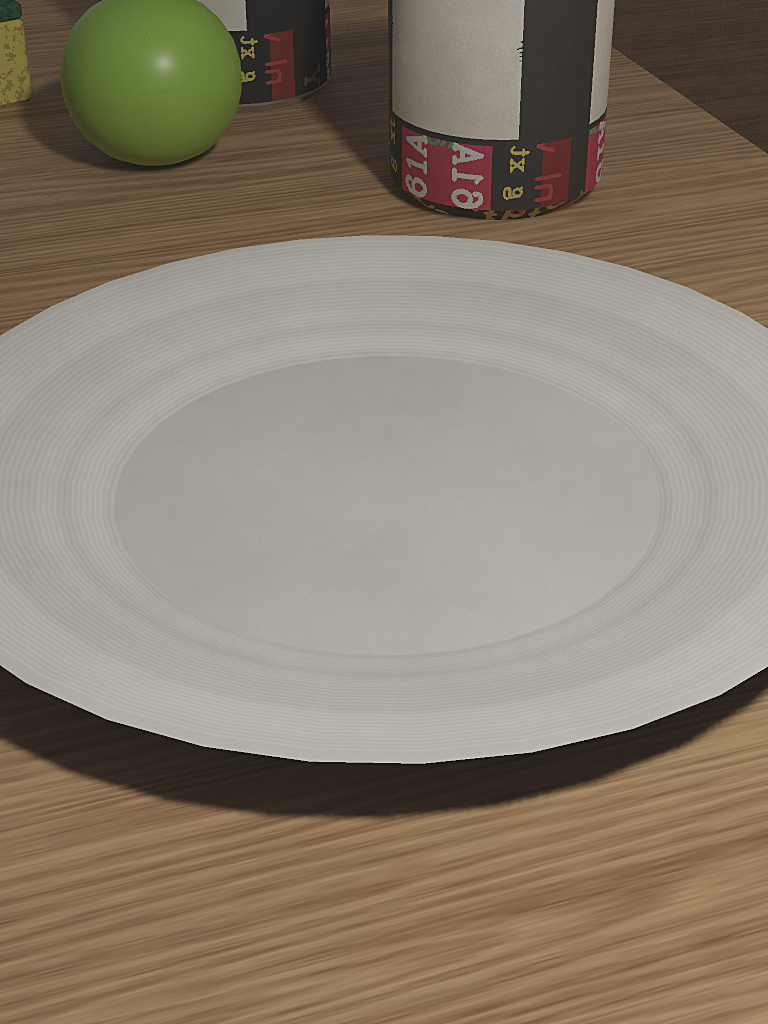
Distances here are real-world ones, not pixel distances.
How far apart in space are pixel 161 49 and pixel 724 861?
35.9cm

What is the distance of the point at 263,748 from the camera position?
0.971 ft

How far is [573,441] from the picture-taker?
414 millimetres

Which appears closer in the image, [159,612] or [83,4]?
[159,612]

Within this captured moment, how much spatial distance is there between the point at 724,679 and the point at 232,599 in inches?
4.38

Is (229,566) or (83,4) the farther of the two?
(83,4)

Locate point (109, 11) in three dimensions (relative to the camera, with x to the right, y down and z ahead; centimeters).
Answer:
(-9.4, -17.2, 55.1)

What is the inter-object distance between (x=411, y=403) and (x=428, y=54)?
0.144 metres

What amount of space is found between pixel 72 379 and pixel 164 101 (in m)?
0.161

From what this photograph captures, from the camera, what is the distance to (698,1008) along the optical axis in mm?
270

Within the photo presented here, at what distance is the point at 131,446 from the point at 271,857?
0.147 metres

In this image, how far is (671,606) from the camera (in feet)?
1.133

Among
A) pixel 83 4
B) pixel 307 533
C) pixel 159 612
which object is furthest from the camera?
pixel 83 4

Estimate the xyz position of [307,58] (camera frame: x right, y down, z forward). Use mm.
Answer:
(-30, -177, 627)

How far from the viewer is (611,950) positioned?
280 millimetres

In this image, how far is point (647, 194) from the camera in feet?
1.834

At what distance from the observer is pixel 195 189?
0.565m

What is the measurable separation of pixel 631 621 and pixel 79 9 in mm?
515

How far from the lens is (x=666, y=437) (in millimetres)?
411

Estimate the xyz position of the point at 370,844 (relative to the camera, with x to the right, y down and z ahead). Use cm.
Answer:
(-0.3, 6.2, 30.1)

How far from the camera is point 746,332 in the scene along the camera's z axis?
1.423ft

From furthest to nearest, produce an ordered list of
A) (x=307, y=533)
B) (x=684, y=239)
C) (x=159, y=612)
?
(x=684, y=239), (x=307, y=533), (x=159, y=612)
